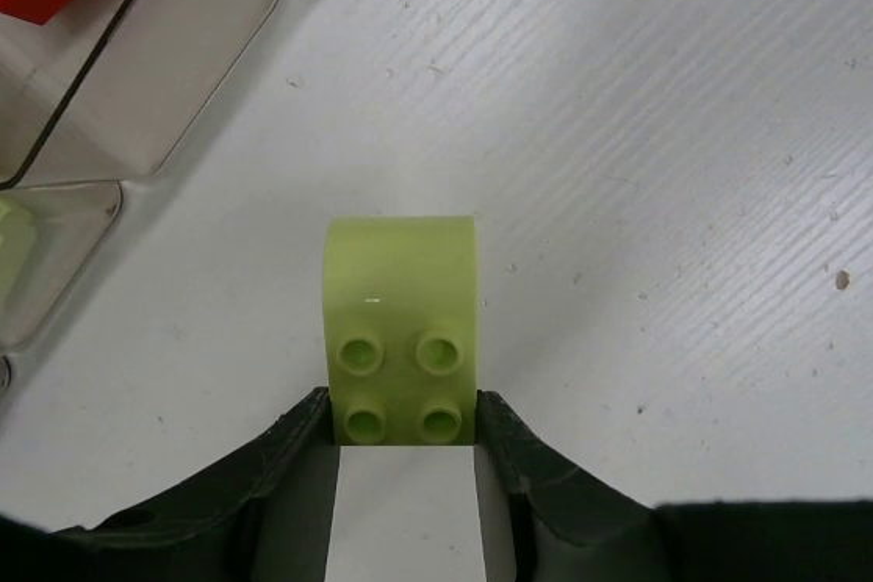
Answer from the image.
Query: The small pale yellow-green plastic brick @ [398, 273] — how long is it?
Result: 0.050 m
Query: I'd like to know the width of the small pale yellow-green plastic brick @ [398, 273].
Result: 0.032 m
